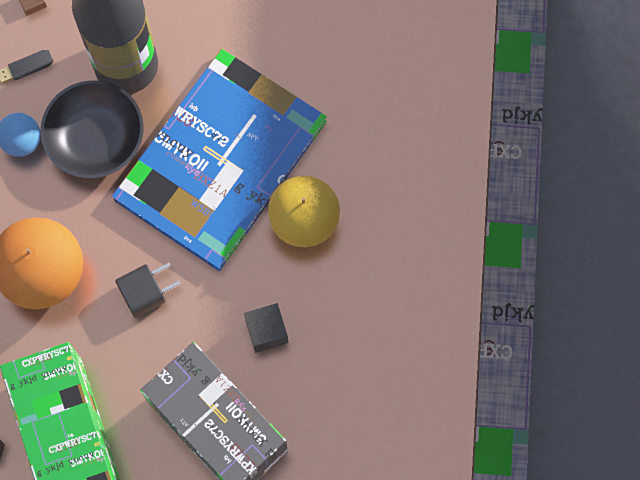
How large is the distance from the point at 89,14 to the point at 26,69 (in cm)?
17.3

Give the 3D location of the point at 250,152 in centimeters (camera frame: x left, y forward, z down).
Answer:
(6.3, 149.1, -7.9)

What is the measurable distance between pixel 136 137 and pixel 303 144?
0.496 feet

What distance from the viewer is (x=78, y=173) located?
147.5cm

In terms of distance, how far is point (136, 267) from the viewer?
1479 mm

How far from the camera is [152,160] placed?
1.489 metres

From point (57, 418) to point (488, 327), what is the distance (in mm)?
836

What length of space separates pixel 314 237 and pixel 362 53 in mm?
198

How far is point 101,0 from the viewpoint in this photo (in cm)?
134.7

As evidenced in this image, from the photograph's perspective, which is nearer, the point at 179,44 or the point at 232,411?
the point at 232,411

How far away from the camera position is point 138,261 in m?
1.480

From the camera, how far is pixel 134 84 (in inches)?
59.15

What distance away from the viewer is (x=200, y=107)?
1502 millimetres

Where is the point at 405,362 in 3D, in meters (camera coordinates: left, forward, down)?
(-0.076, 1.456, 0.108)

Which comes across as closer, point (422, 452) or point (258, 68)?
point (422, 452)

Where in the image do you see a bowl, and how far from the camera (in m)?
(92, 129), 1.508 m

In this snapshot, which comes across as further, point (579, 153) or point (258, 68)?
point (579, 153)

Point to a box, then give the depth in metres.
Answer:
(214, 417), 1.371 metres

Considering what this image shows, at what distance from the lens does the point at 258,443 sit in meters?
1.366
